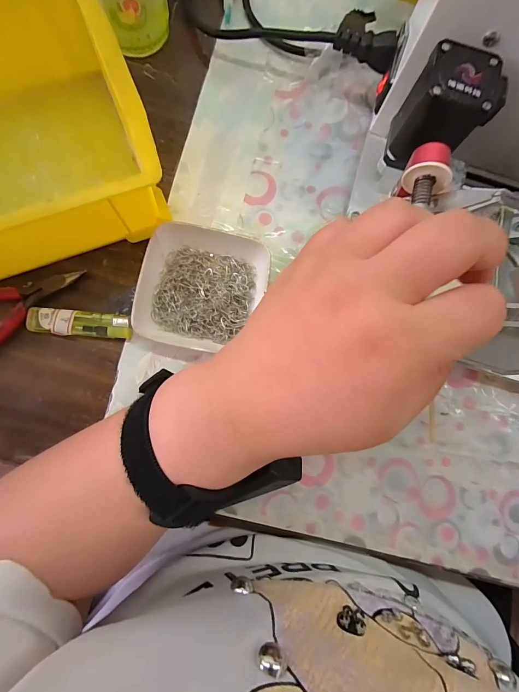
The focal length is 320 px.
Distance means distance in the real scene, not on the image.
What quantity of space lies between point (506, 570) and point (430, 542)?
6.8 cm

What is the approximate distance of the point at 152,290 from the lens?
0.853 feet

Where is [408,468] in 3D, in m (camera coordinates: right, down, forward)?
(0.125, 0.102, 0.268)

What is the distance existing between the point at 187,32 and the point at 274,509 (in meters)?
0.443

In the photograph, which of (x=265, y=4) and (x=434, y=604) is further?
(x=265, y=4)

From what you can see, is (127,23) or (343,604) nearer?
(343,604)

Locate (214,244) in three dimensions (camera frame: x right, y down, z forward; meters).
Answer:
(-0.038, -0.085, 0.269)

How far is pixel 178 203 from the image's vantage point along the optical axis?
283mm

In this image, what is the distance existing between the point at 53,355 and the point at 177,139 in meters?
0.220

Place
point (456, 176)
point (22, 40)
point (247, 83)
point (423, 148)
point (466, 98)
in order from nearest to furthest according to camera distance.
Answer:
point (423, 148) → point (456, 176) → point (466, 98) → point (22, 40) → point (247, 83)

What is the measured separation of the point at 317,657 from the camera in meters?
0.153

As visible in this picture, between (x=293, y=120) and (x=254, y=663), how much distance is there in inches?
15.33

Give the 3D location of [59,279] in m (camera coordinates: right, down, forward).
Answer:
(-0.161, -0.053, 0.257)

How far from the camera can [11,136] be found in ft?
0.892

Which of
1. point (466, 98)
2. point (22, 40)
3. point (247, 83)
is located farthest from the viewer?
point (247, 83)

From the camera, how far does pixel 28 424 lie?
9.78 inches

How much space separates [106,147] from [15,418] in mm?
244

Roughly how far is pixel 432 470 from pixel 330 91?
0.352 meters

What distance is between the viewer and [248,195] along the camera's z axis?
0.289 m

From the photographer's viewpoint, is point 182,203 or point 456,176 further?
point 182,203

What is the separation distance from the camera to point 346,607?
18.7 centimetres

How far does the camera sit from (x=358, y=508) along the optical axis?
0.261m

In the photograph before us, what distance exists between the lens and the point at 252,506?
0.841 ft
